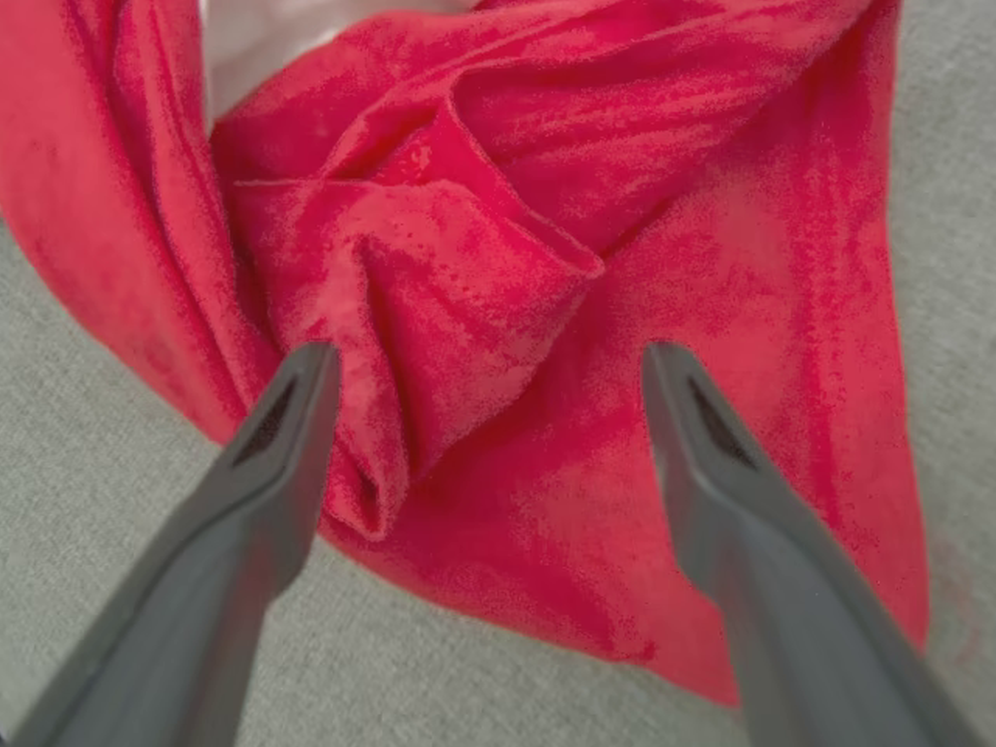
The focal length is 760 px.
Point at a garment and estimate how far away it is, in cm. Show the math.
Pixel: (630, 160)
Edge pixels: (35, 266), (884, 226)
Size in pixels = sqrt((884 - 35)^2 + (266 - 226)^2) = 850 px
Physical size: about 15.9 cm
Distance from the camera = focal length * physical size / size in pixels = 760 * 15.9 / 850 = 14.2 cm
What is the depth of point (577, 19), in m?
0.126
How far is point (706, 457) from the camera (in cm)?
8.3
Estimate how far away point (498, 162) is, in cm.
12.9
